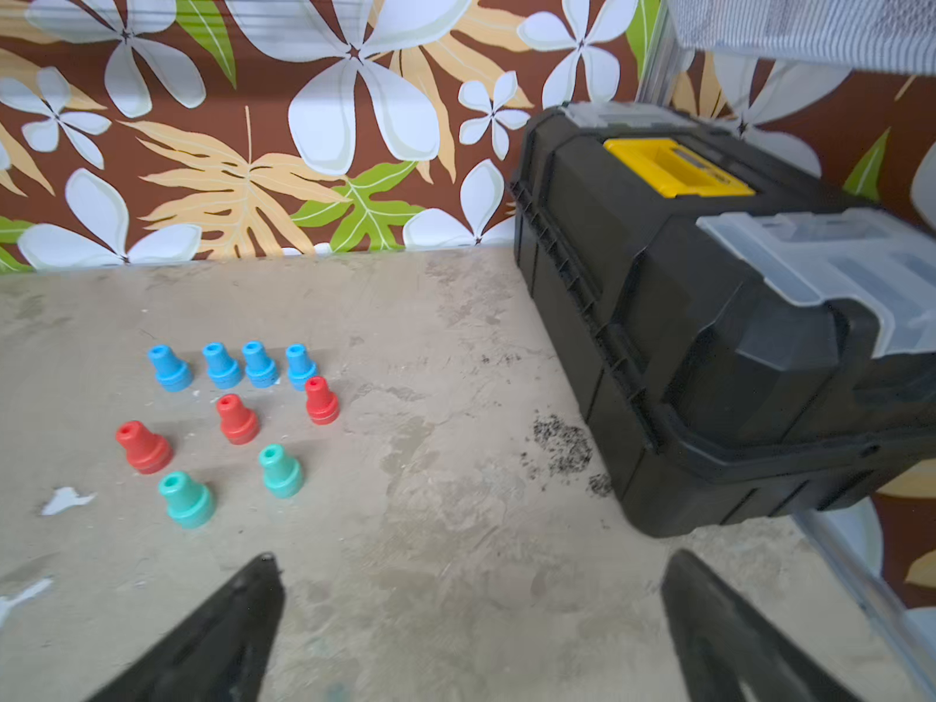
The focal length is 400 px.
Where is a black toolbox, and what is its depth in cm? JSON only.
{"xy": [790, 347], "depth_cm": 17.7}
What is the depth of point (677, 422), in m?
0.217
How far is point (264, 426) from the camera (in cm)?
34.9
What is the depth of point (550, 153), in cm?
38.0
